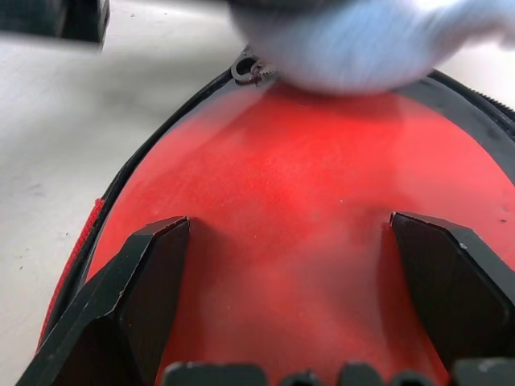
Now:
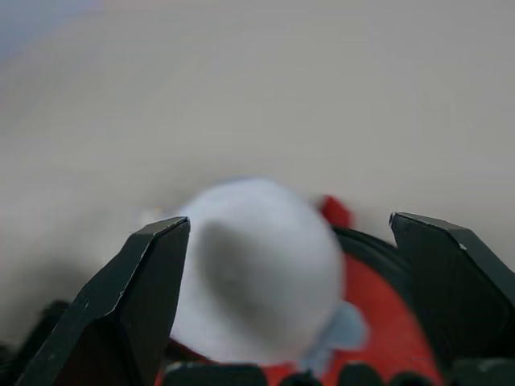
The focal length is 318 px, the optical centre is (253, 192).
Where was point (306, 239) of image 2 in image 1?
moved
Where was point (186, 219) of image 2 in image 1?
on the gripper
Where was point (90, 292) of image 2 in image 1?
on the gripper
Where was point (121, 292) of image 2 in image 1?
on the gripper
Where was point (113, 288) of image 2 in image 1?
on the gripper
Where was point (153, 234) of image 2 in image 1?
on the gripper
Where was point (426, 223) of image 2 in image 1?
on the gripper
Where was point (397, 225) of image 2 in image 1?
on the gripper
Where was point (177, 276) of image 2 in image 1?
on the gripper
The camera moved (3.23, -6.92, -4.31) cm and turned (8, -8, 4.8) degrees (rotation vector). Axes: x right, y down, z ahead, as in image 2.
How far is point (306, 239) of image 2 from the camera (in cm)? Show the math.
Same point in image 1: it moved, so can't triangulate
Depth ~ 10.9 cm
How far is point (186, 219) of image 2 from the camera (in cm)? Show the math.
Same point in image 1: it moves with the camera, so can't triangulate
Depth ~ 9.6 cm
